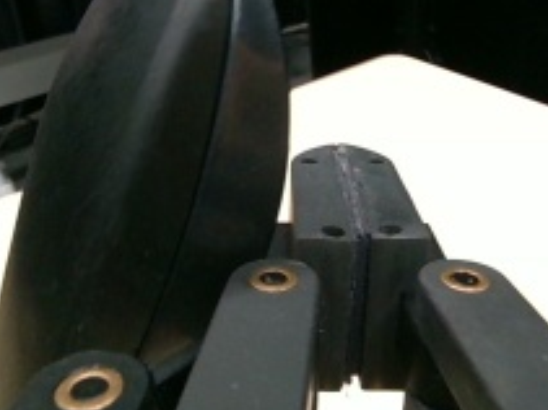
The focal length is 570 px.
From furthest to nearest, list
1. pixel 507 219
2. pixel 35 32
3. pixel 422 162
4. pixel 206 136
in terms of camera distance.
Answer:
pixel 35 32, pixel 422 162, pixel 507 219, pixel 206 136

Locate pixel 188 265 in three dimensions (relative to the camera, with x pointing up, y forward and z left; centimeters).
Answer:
(-0.9, 8.2, 1.2)

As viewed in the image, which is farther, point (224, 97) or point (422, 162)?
point (422, 162)

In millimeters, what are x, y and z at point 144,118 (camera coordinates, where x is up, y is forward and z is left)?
(13, 82, 19)

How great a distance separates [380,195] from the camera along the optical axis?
0.099 metres

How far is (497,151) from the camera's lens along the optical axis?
0.463 m

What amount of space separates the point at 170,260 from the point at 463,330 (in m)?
0.041

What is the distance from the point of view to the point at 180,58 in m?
0.081

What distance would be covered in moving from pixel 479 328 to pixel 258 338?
0.026 m

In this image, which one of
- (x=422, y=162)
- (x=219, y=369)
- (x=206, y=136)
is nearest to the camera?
(x=219, y=369)

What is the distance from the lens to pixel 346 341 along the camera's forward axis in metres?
0.087

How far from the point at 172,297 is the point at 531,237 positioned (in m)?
0.348

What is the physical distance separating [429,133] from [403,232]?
1.432 ft

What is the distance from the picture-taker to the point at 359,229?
3.46 inches

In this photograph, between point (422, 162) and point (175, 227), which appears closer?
point (175, 227)

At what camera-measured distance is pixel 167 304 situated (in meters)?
0.083

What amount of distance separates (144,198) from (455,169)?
0.403 meters

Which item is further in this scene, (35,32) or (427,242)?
(35,32)

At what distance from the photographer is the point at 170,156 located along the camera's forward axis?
3.18 inches

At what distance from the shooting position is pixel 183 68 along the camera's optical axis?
3.19 inches

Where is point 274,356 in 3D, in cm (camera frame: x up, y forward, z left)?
(-1.7, 6.2, 0.0)

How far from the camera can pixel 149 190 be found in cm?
8.1

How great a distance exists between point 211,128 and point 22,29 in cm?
210.8
